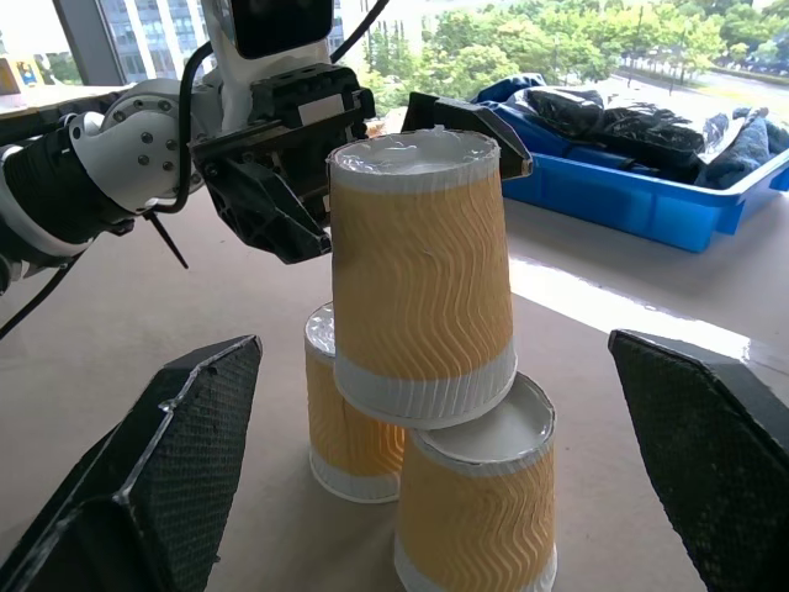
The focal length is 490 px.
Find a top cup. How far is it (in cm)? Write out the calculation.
Position in the image: (425, 360)
Opposite edges: (332, 282), (507, 277)
Span in pixels = √((507 - 332)² + (282 - 277)²) = 175 px
Real span ≈ 5.7 cm
Distance from the camera = focal length · real span / span in pixels = 490 · 5.7 / 175 = 16.0 cm
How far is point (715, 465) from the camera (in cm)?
6.8
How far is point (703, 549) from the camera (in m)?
0.071
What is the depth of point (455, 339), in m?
0.151
